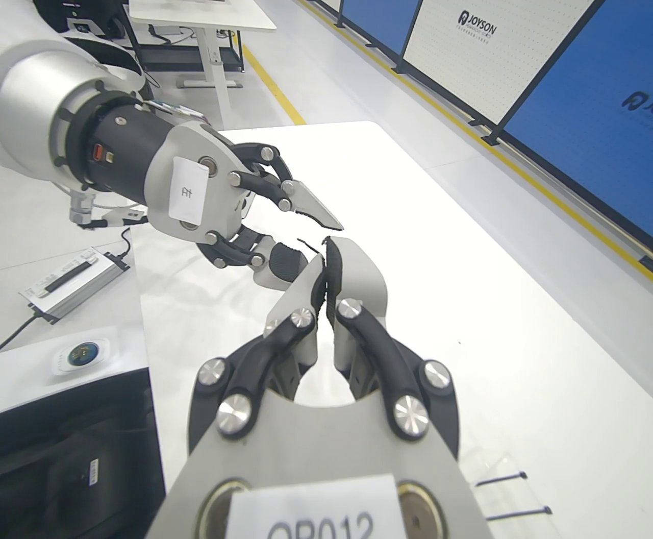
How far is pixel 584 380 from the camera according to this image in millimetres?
329

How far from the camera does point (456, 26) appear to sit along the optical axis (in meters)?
1.979

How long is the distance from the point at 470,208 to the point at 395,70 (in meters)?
1.977

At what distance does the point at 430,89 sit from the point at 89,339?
3.060 meters

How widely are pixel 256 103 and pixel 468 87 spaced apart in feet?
6.094

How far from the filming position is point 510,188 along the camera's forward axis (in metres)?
1.644

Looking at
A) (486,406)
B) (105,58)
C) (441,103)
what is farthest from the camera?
(441,103)

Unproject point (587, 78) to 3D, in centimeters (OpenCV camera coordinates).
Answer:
(162.3, -113.1, 145.3)

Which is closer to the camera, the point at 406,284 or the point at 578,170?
the point at 406,284

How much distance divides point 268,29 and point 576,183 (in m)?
2.189

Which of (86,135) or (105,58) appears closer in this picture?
(86,135)

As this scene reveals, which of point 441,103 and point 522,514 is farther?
point 441,103

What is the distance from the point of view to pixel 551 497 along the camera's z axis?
248 millimetres

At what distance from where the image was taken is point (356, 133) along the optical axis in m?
0.576

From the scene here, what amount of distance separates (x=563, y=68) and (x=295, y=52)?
7.219 ft

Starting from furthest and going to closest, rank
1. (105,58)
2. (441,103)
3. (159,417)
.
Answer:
1. (441,103)
2. (105,58)
3. (159,417)

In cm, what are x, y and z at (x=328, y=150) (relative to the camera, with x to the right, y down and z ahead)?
(-0.4, -23.8, 51.4)

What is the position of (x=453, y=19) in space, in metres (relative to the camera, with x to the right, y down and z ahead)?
(1.048, -2.048, 1.981)

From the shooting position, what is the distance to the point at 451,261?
40.5 centimetres

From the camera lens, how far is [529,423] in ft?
0.936

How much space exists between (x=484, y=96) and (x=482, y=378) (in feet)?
8.311

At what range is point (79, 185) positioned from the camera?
13.9 centimetres

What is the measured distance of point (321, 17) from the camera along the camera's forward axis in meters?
2.961
